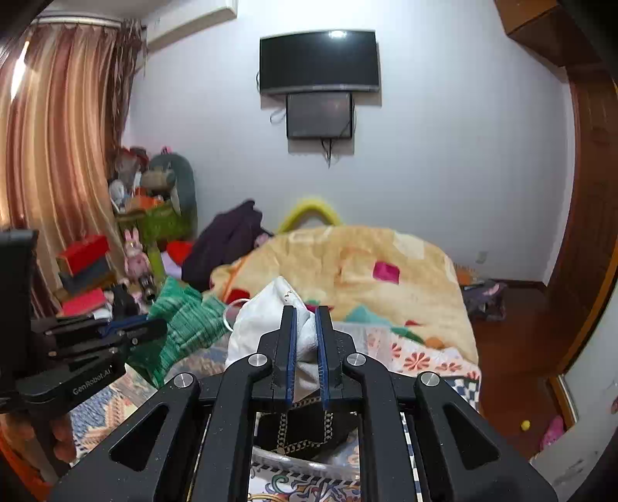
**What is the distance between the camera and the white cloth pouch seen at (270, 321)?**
I'd say 13 centimeters.

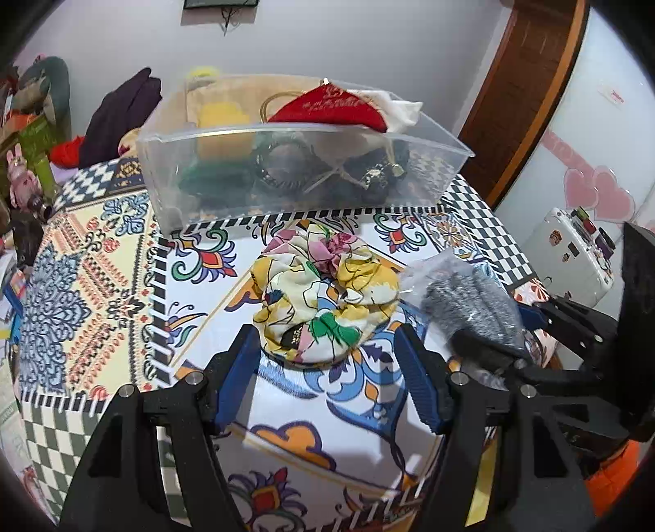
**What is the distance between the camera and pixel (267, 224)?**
I'd say 18 centimeters.

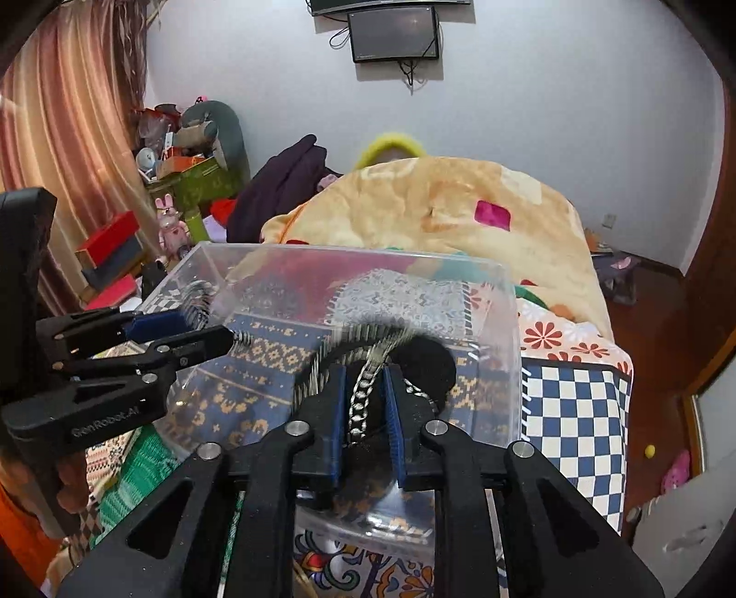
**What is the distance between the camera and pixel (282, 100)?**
I'd say 122 centimeters.

